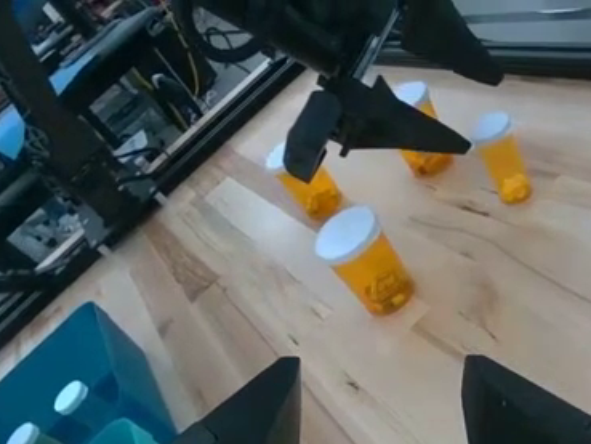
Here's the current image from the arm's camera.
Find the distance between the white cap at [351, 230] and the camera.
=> 33.6 cm
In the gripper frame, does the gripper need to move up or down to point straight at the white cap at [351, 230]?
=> down
